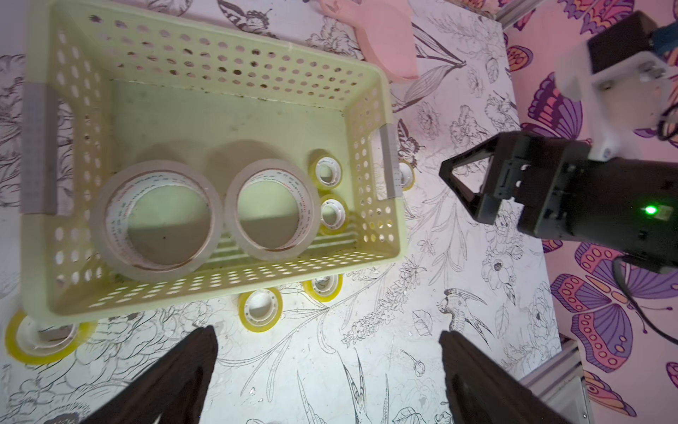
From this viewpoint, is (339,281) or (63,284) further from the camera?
(339,281)

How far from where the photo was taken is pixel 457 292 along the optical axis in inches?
15.71

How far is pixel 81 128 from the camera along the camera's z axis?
0.627ft

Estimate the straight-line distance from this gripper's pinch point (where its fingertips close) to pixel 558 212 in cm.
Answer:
17.9

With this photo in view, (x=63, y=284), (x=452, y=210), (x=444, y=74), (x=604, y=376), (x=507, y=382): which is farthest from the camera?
(x=604, y=376)

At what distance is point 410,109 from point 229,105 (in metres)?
0.29

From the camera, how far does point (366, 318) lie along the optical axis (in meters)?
0.32

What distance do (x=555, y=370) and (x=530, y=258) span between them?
0.21 metres

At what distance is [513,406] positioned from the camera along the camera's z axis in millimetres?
65

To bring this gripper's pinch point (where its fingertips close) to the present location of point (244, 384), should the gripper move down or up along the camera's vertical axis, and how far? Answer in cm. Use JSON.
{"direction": "down", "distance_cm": 12.7}

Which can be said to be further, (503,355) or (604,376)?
(604,376)

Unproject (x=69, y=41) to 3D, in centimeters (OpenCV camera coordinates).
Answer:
(-19.6, -11.8, 17.9)

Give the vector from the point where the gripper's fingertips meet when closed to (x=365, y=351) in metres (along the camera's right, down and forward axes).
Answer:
(0.049, 0.128, 0.222)

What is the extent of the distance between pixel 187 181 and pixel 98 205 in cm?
6.5

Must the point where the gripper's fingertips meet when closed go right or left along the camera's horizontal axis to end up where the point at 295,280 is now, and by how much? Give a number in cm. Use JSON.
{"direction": "left", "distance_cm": 2.9}

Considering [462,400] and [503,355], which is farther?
[503,355]

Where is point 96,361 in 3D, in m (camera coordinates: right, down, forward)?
(-0.204, 0.127, 0.209)

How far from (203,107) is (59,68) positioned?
0.372 ft

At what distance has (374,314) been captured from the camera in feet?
1.08

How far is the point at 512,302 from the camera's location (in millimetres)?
455

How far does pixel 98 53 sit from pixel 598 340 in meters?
0.90

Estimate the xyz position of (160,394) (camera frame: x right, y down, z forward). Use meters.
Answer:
(-0.043, 0.045, 0.061)

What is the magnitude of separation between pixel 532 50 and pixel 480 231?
0.43 metres

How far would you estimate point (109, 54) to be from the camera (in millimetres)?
212

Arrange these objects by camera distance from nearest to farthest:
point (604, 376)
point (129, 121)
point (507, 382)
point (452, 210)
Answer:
point (507, 382)
point (129, 121)
point (452, 210)
point (604, 376)

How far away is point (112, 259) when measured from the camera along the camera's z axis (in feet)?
0.61

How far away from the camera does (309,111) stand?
1.061 feet
